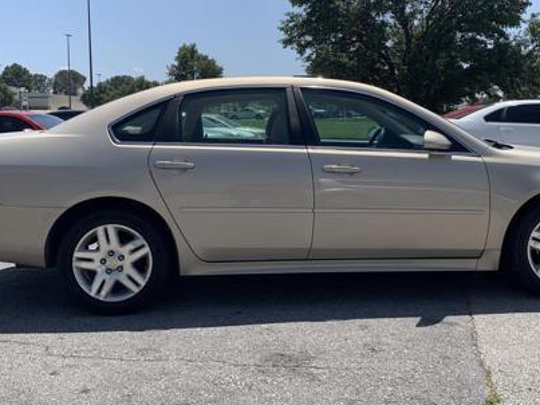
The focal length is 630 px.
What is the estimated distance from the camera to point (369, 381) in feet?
10.8

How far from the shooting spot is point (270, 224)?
14.2ft

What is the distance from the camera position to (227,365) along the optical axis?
357cm

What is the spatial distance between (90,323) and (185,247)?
31.0 inches

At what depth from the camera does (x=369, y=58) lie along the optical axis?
35612mm

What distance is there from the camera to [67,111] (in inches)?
738

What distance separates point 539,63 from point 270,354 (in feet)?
114

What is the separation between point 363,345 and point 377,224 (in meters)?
0.91

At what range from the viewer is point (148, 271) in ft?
14.3

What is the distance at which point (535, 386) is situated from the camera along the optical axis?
3.19m

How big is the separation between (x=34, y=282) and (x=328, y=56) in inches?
1261

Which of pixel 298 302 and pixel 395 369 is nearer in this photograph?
pixel 395 369

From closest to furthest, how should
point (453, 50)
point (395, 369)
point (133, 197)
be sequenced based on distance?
point (395, 369), point (133, 197), point (453, 50)

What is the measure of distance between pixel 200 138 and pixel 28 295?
1.84 metres

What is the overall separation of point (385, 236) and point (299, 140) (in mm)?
896

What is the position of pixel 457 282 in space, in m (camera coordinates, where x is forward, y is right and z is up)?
(5.04, 1.50, -0.64)

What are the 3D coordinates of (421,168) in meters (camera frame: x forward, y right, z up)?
(4.34, 1.05, 0.24)

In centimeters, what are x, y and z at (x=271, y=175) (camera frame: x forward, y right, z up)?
(428, 1, 19)

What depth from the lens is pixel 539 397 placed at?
3.08 meters

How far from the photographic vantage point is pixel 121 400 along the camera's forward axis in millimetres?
3212

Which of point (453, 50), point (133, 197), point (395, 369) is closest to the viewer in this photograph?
point (395, 369)

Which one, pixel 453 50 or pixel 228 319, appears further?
pixel 453 50
